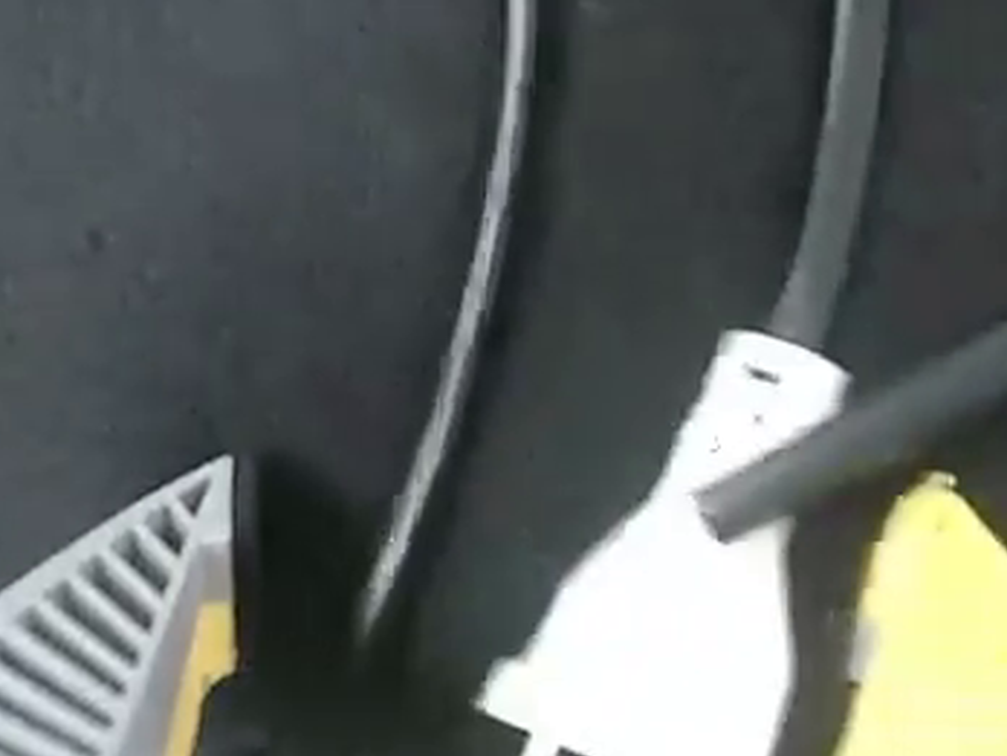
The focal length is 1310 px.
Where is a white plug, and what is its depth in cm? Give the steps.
Pixel: (652, 673)
Edges: (533, 639), (791, 674)
Span in the image = √((791 - 533)² + (674 - 639)²) = 260 px
Real span ≈ 2.1 cm
Depth = focal length × real span / span in the image = 1310 × 2.1 / 260 = 10.6 cm
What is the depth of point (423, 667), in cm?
11.4
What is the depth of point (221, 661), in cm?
11.4
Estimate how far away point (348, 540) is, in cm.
11.4
